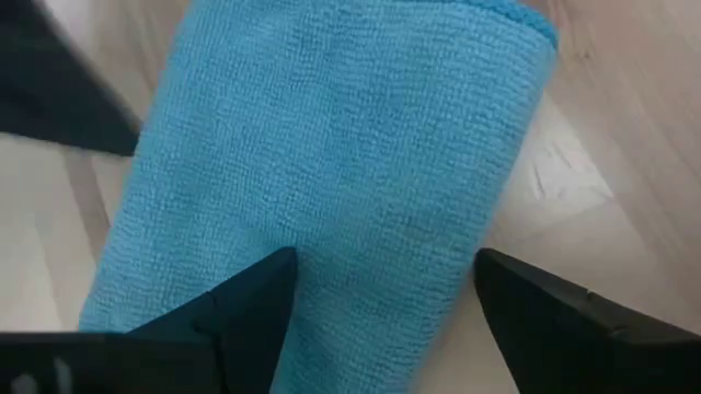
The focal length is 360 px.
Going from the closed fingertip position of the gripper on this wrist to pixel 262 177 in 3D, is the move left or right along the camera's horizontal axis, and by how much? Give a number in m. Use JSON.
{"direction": "left", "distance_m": 0.038}

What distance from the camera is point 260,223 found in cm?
11.0

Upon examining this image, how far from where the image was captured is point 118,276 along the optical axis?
112 mm

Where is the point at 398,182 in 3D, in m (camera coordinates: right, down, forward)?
(0.013, -0.005, 0.097)

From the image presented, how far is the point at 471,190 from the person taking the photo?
0.305 feet

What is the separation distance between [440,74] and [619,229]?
0.062 meters

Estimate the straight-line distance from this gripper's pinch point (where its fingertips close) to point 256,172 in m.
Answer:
0.049

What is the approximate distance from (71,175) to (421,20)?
16.1 centimetres

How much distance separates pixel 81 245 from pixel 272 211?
0.337 ft

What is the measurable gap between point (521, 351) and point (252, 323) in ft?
0.200

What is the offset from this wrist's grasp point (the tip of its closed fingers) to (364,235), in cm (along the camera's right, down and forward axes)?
(-0.7, -0.8, -0.9)

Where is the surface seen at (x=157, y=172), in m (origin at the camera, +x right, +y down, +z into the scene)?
(-0.063, -0.009, 0.114)

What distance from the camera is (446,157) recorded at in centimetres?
9.4

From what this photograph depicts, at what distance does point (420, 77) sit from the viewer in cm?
9.7

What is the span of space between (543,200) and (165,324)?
9.6 cm

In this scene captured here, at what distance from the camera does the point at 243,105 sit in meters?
0.113

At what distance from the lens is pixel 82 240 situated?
0.498 ft

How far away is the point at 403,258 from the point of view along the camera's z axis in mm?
97

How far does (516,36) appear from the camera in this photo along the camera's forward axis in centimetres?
9.1

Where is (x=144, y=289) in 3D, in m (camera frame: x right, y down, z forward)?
(-0.065, 0.028, 0.111)

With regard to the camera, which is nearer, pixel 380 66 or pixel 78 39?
pixel 380 66

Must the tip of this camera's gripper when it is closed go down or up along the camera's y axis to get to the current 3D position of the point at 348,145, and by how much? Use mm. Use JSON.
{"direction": "up", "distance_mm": 34}

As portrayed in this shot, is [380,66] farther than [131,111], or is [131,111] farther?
[131,111]

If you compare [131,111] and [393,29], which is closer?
[393,29]
